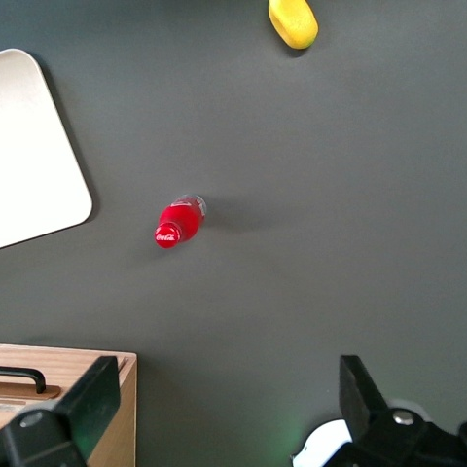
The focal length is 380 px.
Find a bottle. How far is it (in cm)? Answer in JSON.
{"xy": [180, 221], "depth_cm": 45.2}
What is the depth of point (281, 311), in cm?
63.3
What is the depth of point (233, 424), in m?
0.68
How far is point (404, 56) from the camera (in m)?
0.55
